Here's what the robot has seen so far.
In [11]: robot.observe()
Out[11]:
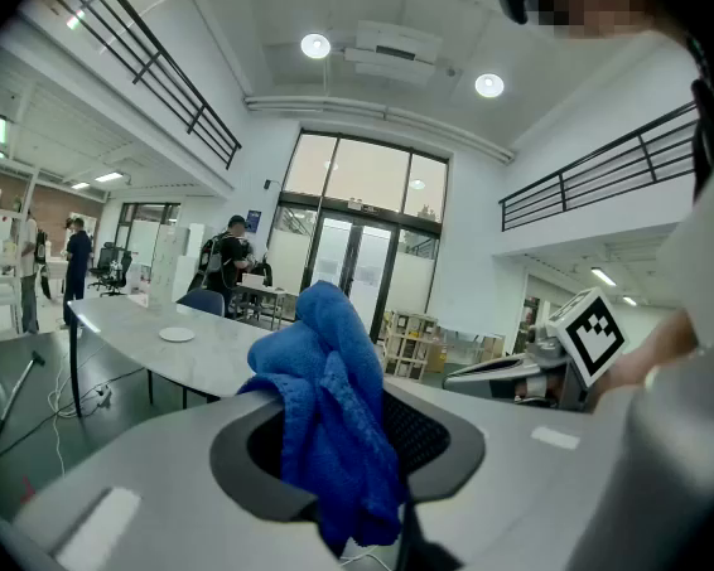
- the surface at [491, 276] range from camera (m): 3.7
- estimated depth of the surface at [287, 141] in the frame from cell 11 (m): 3.5
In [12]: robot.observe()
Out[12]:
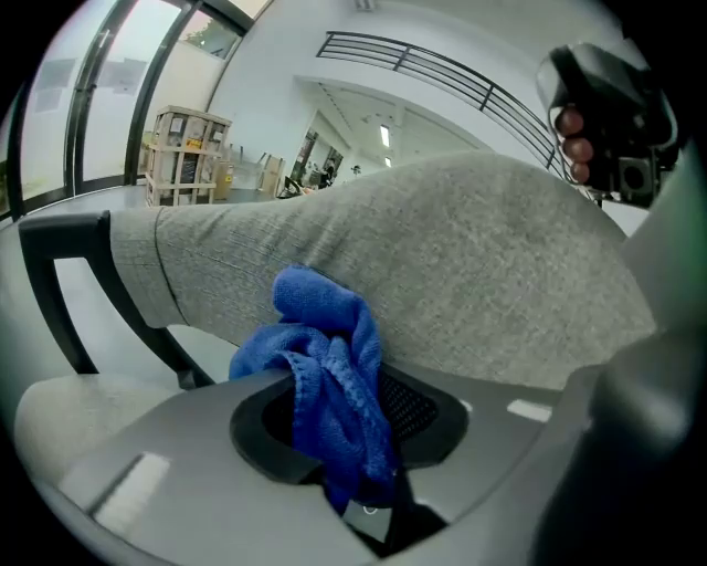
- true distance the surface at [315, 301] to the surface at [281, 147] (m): 4.2
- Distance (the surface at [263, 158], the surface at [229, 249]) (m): 3.5
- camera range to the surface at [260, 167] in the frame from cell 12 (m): 2.5
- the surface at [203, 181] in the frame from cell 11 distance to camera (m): 2.6
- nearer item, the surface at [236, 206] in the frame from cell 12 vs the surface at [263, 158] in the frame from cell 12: surface at [236, 206] in the frame from cell 12
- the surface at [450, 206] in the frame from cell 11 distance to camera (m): 3.8
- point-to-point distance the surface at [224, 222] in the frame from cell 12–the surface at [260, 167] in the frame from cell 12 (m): 3.5
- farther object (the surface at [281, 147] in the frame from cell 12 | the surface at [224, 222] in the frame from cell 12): surface at [281, 147] in the frame from cell 12
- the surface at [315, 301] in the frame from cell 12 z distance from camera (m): 0.1
